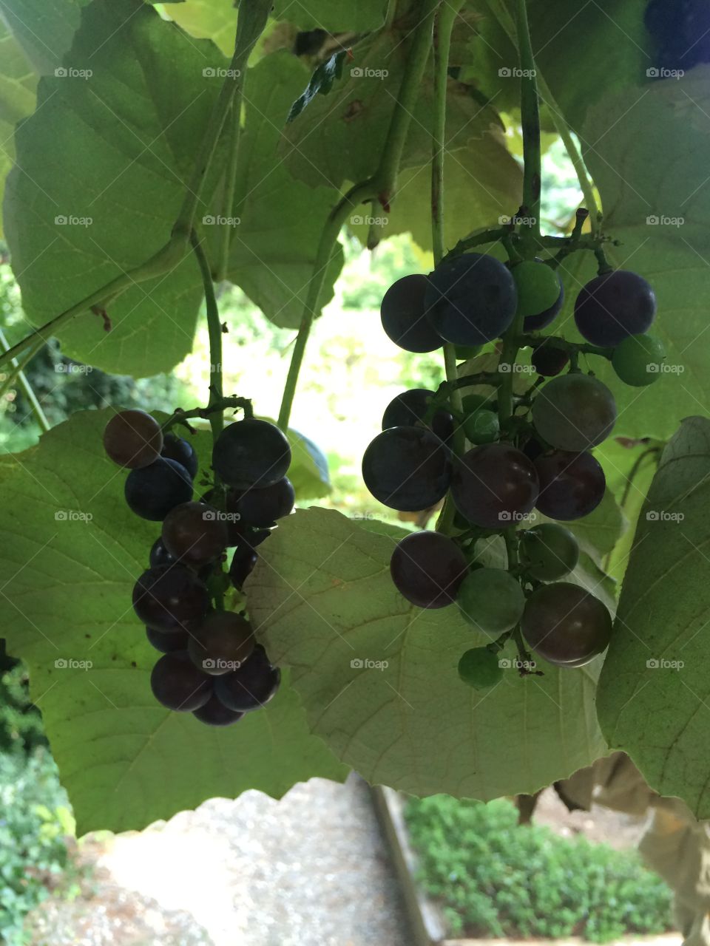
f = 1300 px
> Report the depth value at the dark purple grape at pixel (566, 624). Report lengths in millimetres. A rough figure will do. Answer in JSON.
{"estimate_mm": 254}
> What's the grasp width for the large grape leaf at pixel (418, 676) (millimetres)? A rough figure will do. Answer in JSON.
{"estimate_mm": 87}
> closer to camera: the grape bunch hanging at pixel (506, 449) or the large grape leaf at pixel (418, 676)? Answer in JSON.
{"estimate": "grape bunch hanging"}
